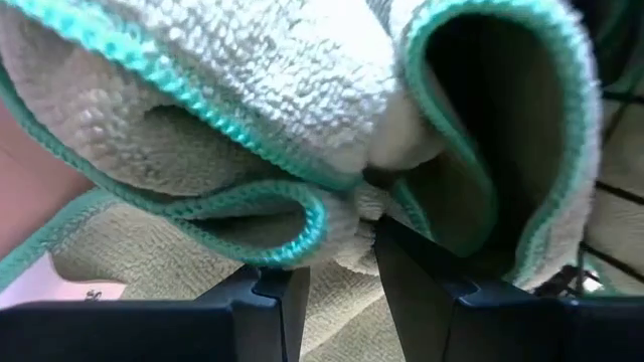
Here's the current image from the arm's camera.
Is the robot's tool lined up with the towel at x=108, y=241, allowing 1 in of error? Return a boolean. False
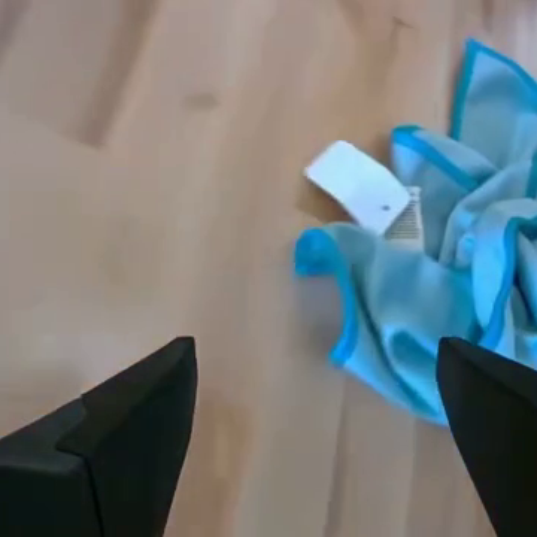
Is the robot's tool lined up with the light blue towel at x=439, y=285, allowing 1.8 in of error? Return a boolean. False
